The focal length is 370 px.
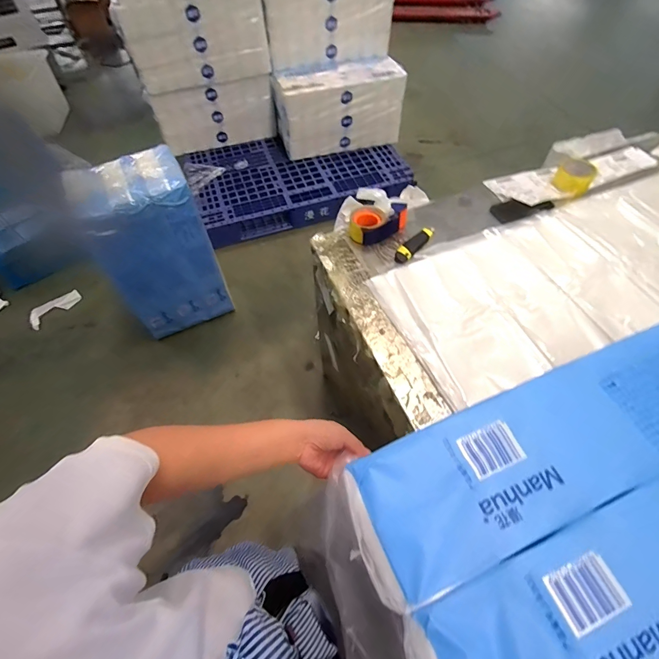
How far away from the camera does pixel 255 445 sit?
1.447 ft

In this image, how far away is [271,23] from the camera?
2080mm

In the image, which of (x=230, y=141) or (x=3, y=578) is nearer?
(x=3, y=578)

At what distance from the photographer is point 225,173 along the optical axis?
2325 millimetres

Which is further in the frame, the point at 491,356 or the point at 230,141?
the point at 230,141

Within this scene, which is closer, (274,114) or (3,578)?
(3,578)

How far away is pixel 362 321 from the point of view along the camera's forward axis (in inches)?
32.80

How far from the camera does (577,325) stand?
2.583ft

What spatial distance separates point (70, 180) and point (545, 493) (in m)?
1.664

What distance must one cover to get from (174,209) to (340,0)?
173.2cm

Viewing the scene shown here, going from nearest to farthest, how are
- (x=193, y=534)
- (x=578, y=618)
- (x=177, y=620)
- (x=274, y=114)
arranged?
1. (x=177, y=620)
2. (x=578, y=618)
3. (x=193, y=534)
4. (x=274, y=114)

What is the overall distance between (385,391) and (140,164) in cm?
120.7

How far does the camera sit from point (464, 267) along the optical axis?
0.890 meters

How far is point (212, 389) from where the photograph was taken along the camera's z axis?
1.606m

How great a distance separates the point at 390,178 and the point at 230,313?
128.8cm

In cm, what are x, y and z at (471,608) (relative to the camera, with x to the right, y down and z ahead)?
(11.8, 23.2, 30.4)

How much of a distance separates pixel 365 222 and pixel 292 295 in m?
1.000

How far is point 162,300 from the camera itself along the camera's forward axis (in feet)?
5.217

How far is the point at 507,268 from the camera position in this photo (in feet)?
2.883

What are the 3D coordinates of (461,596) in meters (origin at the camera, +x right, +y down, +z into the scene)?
(0.111, 0.225, 0.308)

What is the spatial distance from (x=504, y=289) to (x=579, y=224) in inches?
13.92

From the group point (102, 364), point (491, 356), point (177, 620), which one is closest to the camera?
point (177, 620)

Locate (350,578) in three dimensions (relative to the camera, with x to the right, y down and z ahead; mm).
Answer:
(27, 319, 470)
